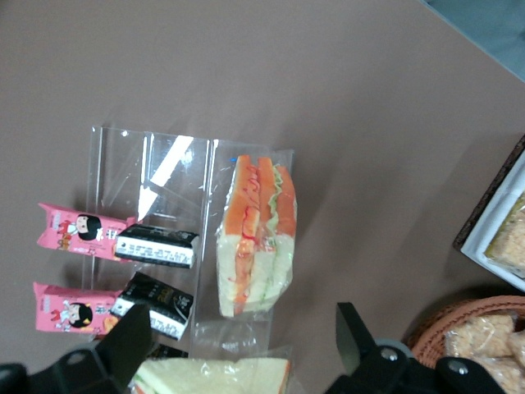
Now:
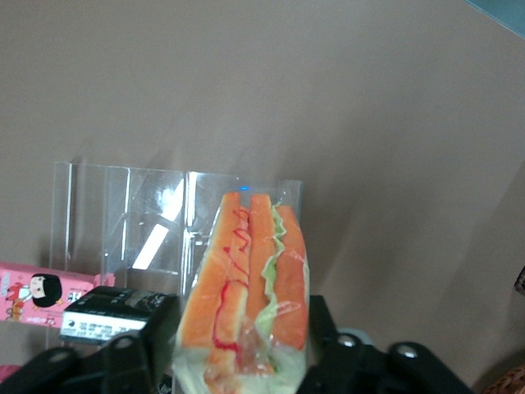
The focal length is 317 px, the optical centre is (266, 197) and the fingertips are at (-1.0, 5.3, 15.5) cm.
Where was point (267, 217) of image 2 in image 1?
[269, 172]
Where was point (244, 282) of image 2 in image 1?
[257, 208]
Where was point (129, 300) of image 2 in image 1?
[162, 232]
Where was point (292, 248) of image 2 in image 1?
[286, 191]
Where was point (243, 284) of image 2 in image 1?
[256, 208]
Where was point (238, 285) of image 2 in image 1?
[254, 208]
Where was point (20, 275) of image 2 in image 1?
[69, 214]
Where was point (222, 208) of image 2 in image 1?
[238, 165]
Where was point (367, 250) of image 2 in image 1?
[342, 209]
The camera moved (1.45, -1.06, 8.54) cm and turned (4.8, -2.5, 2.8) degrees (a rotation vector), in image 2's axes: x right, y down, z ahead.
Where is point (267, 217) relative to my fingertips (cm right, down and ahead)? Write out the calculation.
In image 1: (269, 172)
Lens distortion: small
Without the rotation = (269, 172) rotated by (-4.8, 2.5, -2.8) degrees = (282, 198)
Shift in y = 198 - 217 = -19 px
Pixels from centre = 198 - 197 = 1 px
Depth = (focal length * move down - pixels from centre * move ahead) / shift = (317 * (-1.06) - 1 * 8.54) / (-19) = (-336.02 - 8.54) / (-19) = -344.56 / (-19) = 18.1 cm
Right of the camera = (x - centre x) * depth / focal length = (267 - 266) * 18.1 / 317 = 0.1 cm
Down from the camera = (y - centre y) * depth / focal length = (217 - 197) * 18.1 / 317 = 1.1 cm
From the fingertips = (right, down, depth) - fingertips = (0.1, 1.1, 18.1) - (-1.0, 5.3, 15.5) = (1.1, -4.2, 2.6) cm
Between the fingers? no
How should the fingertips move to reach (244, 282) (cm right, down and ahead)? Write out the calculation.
In image 1: (257, 208)
Lens distortion: small
Without the rotation = (257, 208) rotated by (-4.8, 2.5, -2.8) degrees = (272, 235)
Shift in y = 235 - 282 = -47 px
Pixels from centre = 235 - 197 = 38 px
Depth = (focal length * move down - pixels from centre * move ahead) / shift = (317 * (-1.06) - 38 * 8.54) / (-47) = (-336.02 - 324.52) / (-47) = -660.54 / (-47) = 14.1 cm
Right of the camera = (x - centre x) * depth / focal length = (244 - 266) * 14.1 / 317 = -1.0 cm
Down from the camera = (y - centre y) * depth / focal length = (282 - 197) * 14.1 / 317 = 3.8 cm
From the fingertips = (right, down, depth) - fingertips = (-1.0, 3.8, 14.1) - (-1.0, 5.3, 15.5) = (0.0, -1.5, -1.4) cm
Between the fingers? maybe
